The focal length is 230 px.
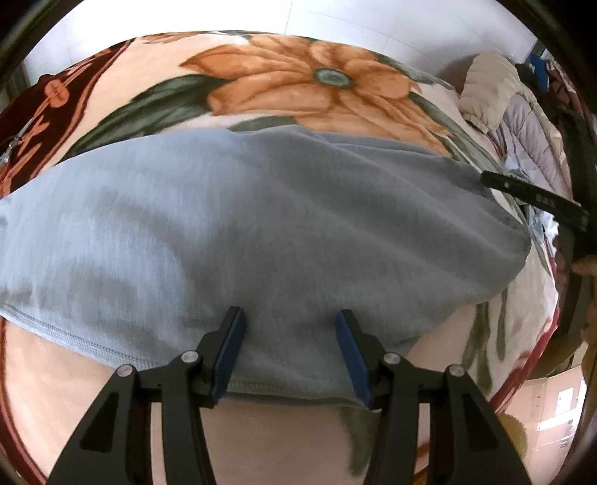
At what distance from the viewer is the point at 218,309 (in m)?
0.116

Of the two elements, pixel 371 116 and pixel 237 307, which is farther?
pixel 371 116

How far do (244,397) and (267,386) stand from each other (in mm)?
16

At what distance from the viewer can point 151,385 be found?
0.061m

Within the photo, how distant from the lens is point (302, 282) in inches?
4.95

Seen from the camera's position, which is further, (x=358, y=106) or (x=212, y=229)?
(x=358, y=106)

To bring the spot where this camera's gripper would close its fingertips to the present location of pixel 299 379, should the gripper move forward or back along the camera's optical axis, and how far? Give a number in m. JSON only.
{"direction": "back", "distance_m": 0.027}

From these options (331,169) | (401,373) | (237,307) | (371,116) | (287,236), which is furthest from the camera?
(371,116)

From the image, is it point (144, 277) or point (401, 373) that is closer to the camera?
point (401, 373)

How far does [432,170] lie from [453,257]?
108 millimetres

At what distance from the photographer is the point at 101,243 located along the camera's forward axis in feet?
0.370

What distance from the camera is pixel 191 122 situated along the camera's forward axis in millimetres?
191

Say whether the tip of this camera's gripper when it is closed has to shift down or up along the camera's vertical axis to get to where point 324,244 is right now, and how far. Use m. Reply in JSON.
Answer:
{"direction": "up", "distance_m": 0.041}

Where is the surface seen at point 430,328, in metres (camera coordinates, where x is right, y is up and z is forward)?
(0.091, -0.047, 0.122)

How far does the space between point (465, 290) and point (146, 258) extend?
22.0 cm

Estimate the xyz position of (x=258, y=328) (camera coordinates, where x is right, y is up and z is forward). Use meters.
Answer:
(-0.016, -0.038, 0.115)

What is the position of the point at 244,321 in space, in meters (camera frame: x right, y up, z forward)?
(-0.023, -0.034, 0.113)

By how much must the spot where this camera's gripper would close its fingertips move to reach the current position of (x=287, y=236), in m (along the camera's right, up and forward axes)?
(-0.001, 0.046, 0.004)

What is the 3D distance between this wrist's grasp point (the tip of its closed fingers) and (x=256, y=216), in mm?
62

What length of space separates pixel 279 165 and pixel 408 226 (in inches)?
4.07

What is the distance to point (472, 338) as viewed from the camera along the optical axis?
14.7 cm

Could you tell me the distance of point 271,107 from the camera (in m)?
0.236

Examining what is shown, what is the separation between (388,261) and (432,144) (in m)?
0.252

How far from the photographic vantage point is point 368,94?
1.029ft

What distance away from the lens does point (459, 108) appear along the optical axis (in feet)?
1.319

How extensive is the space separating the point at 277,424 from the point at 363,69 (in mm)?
552

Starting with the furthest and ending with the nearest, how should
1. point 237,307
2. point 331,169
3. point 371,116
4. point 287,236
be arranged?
1. point 371,116
2. point 331,169
3. point 287,236
4. point 237,307
